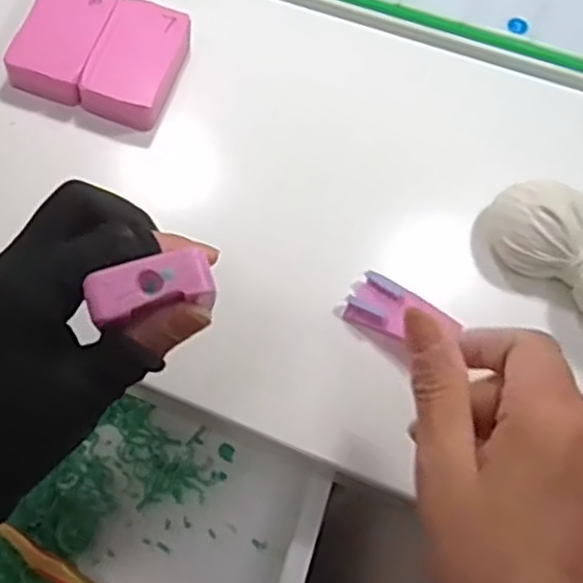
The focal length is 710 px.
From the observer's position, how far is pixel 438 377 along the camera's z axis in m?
0.280

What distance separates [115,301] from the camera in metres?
0.242

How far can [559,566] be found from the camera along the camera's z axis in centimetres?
25.1

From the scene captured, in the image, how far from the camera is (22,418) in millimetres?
252

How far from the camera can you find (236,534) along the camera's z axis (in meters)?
0.432

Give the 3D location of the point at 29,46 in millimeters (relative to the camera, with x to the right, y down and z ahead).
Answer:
(-148, -139, 373)

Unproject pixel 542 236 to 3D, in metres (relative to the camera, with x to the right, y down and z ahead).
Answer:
(0.115, -0.029, 0.380)

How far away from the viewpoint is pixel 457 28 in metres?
0.449

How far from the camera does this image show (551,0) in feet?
1.486

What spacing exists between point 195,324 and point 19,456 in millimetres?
82

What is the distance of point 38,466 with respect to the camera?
0.261m

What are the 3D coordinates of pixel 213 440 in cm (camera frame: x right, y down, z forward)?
(-5.2, 9.0, 45.2)

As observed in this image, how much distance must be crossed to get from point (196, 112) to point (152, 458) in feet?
1.165

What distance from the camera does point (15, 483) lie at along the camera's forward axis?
0.257 metres
